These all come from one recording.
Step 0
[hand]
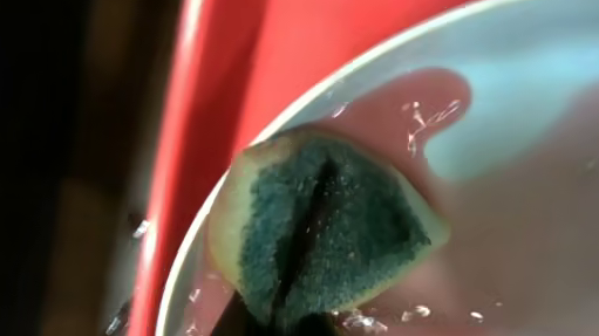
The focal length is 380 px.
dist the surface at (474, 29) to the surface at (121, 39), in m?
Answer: 0.08m
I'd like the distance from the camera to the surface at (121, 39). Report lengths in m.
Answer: 0.09m
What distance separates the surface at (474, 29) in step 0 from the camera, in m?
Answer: 0.08m
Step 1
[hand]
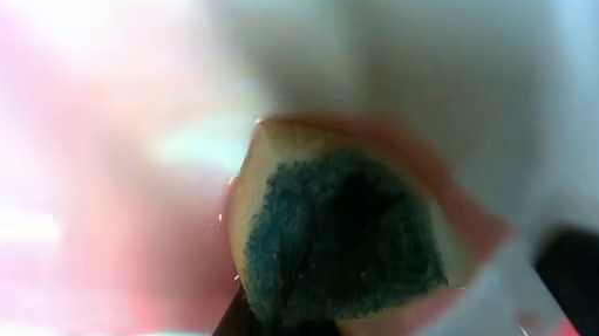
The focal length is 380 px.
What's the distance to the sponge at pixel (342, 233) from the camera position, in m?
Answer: 0.08m
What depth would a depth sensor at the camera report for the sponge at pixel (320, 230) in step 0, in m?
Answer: 0.08m
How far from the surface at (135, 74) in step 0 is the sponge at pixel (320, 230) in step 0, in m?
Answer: 0.06m
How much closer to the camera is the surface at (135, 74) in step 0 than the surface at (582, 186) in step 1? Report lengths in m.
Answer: 0.02m
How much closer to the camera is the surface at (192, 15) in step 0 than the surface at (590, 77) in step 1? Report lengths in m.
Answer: 0.02m
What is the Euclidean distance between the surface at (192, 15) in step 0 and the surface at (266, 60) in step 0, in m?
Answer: 0.02m
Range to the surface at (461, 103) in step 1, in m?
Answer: 0.09m
